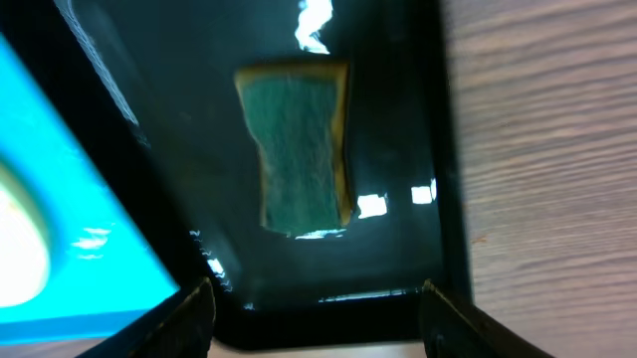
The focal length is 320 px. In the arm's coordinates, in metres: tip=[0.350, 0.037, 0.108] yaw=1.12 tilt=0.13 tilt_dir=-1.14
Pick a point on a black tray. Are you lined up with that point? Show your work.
Black tray: at (319, 291)
Spot straight below the gripper: (330, 159)
Gap right in the image ≈ -0.006 m
Gap up in the image ≈ -0.127 m
Image right, in the arm's axes = (cos(yaw), sin(yaw)) = (cos(1.12), sin(1.12)) = (0.436, 0.900)
Image up, in the arm's axes = (-sin(yaw), cos(yaw)) = (-0.900, 0.436)
Move = gap right × image right + gap up × image up = -0.006 × (0.436, 0.900) + (-0.127) × (-0.900, 0.436) = (0.112, -0.061) m
New position = tip + move = (0.350, 0.037) + (0.112, -0.061) = (0.462, -0.024) m
Length of the move = √(0.112² + (-0.061)²) = 0.128 m
Lined up (within 0.02 m)? 0.128 ≥ 0.02, so no
